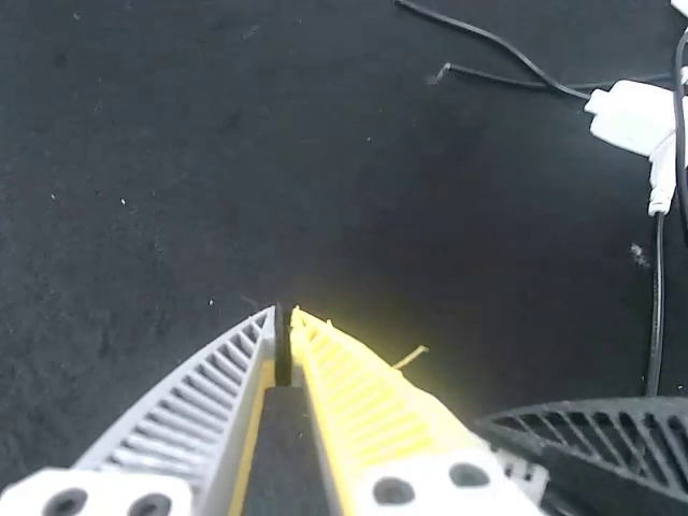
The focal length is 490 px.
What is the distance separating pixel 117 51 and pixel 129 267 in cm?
15.2

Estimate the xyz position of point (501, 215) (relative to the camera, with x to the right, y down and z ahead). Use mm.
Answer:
(91, -19, 262)

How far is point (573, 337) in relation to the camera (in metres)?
0.235

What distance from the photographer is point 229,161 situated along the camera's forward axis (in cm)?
27.9

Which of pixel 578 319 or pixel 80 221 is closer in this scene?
pixel 578 319

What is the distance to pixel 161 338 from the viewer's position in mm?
239

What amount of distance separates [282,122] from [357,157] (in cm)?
5.1

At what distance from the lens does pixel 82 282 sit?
252 mm

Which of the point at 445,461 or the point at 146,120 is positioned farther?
the point at 146,120

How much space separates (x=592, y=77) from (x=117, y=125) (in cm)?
28.6

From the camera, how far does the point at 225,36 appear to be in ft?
1.040

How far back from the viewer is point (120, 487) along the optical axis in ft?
0.227

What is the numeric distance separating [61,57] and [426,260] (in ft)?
0.865

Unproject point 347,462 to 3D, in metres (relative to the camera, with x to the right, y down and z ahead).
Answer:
(0.003, 0.034, 0.079)

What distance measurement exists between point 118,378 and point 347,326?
0.365 feet

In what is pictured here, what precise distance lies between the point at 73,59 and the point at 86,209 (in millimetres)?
112

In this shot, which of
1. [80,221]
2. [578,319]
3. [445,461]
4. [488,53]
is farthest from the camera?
[488,53]

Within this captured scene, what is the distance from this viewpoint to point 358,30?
12.42 inches

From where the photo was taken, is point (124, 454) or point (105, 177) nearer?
point (124, 454)

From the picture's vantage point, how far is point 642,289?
0.799ft

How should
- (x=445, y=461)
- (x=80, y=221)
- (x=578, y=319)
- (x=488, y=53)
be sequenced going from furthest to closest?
1. (x=488, y=53)
2. (x=80, y=221)
3. (x=578, y=319)
4. (x=445, y=461)

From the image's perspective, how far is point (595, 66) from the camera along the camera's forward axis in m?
0.299

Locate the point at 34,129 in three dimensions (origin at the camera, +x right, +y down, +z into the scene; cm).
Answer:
(-17.7, -7.2, 29.2)
